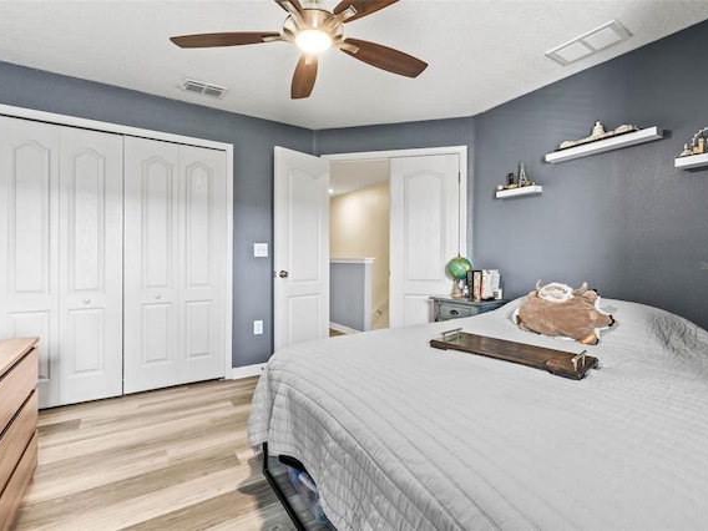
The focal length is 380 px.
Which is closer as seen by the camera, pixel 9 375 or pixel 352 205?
pixel 9 375

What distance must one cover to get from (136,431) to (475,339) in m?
2.14

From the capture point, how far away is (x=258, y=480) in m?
1.86

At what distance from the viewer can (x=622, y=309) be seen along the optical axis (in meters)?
1.97

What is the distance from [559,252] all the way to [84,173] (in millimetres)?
3576

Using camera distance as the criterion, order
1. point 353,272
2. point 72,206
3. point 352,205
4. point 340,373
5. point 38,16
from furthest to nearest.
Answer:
point 352,205
point 353,272
point 72,206
point 38,16
point 340,373

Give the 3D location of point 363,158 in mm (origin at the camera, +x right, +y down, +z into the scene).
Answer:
(89, -1053, 3710)

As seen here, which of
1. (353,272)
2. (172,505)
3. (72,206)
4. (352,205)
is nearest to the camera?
(172,505)

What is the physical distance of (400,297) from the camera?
3635 mm

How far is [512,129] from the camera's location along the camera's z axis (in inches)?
125

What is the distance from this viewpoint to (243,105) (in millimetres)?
3199

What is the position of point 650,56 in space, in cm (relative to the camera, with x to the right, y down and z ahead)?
(179, -127, 232)

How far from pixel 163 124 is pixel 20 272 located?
151 centimetres

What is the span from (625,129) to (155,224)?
3.35 meters

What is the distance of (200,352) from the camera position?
127 inches

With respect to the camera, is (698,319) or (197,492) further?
(698,319)

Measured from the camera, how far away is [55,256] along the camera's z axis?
2.64 m

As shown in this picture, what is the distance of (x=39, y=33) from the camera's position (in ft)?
7.08

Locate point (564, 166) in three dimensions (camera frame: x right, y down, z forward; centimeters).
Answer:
(155, -73, 281)

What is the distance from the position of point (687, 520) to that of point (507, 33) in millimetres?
2389

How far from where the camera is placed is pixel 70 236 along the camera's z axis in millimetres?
2687

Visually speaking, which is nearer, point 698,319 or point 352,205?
point 698,319

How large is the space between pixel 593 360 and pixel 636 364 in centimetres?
19
